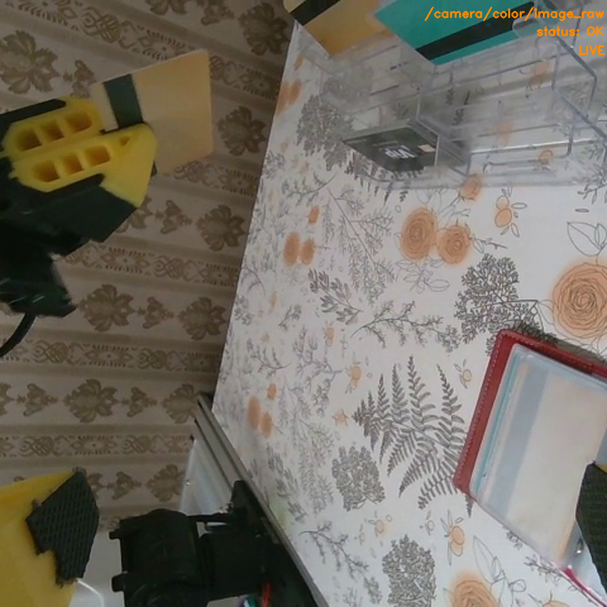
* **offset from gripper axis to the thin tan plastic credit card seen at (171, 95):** Left: 79 millimeters, then up: 62 millimeters
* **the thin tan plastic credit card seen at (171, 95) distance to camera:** 240 millimeters
